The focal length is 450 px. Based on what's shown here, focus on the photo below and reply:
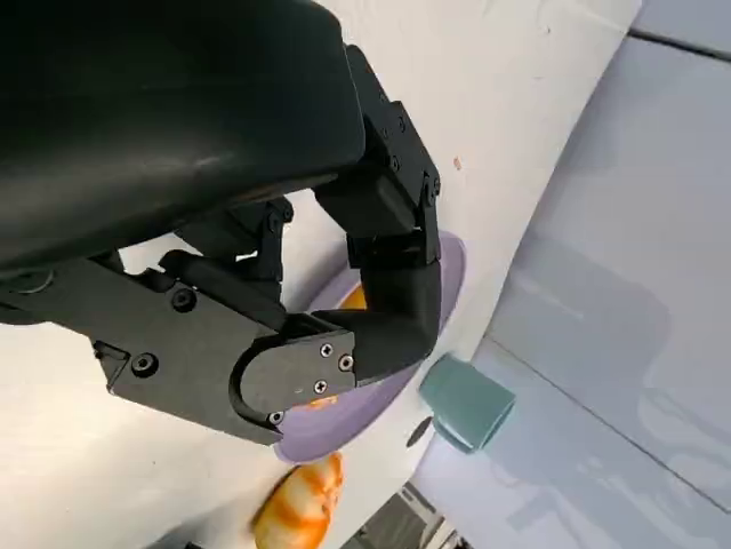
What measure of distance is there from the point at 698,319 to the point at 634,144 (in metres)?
0.194

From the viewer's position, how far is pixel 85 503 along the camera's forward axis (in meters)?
0.215

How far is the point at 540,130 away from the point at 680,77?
5.88 inches

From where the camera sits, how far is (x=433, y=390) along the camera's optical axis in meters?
0.545

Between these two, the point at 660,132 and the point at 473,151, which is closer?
the point at 473,151

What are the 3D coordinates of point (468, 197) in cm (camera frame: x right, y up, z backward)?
(8.0, 6.5, -37.1)

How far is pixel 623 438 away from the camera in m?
0.547

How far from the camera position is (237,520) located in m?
0.362

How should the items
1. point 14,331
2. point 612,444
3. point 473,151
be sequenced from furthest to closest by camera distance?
point 612,444 → point 473,151 → point 14,331

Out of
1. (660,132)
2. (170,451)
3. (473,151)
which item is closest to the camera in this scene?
(170,451)

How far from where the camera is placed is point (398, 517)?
4.877 ft

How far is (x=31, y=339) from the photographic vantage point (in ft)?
0.502

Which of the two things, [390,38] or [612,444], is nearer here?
[390,38]

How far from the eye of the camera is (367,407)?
402 millimetres

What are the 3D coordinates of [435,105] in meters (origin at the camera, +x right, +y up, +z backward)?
(0.037, 0.100, -0.263)

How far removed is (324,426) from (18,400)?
24.0 cm

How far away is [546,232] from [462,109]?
12.40 inches

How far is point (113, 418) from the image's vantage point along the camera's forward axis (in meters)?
0.201

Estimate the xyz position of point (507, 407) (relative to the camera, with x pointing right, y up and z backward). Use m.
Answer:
(0.154, -0.149, -0.508)

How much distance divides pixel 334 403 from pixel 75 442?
0.694ft

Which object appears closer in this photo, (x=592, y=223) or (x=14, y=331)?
(x=14, y=331)

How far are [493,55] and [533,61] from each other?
2.61 inches

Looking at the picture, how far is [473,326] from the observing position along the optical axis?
1.974ft
